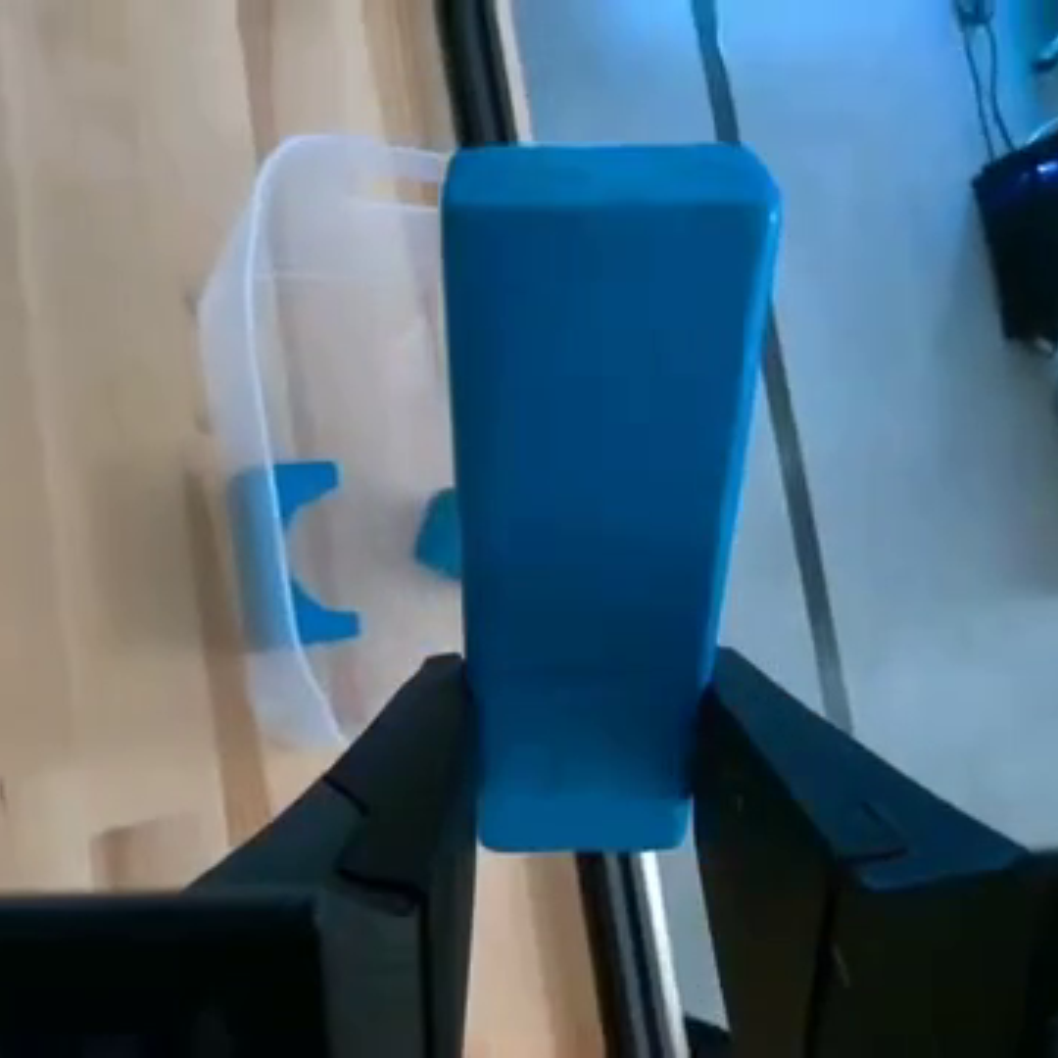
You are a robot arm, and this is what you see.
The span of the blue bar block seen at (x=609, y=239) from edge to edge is 0.024m.
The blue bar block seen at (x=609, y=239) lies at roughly 0.071m from the camera.
